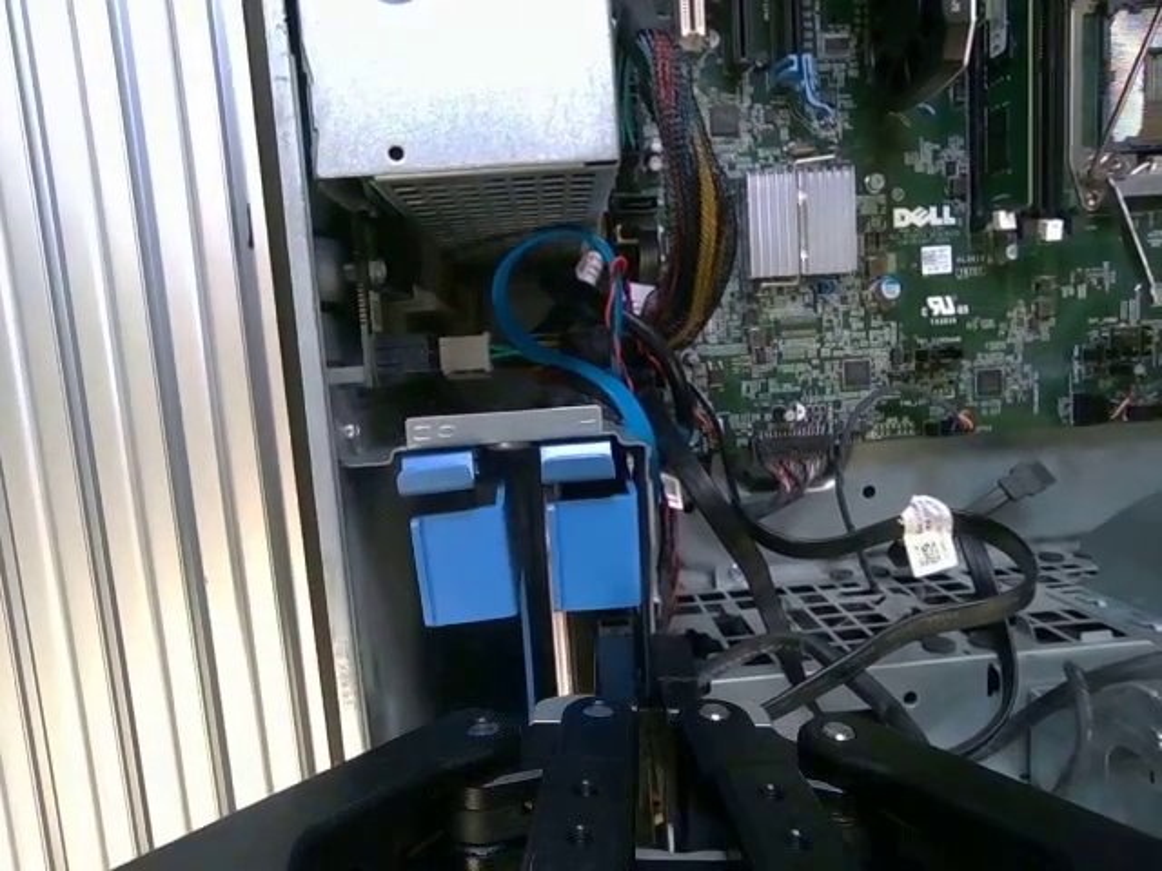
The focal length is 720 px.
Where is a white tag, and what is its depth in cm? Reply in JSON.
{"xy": [930, 545], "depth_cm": 28.8}
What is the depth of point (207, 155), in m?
0.30
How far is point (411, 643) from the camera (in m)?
0.22
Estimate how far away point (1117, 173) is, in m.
0.29
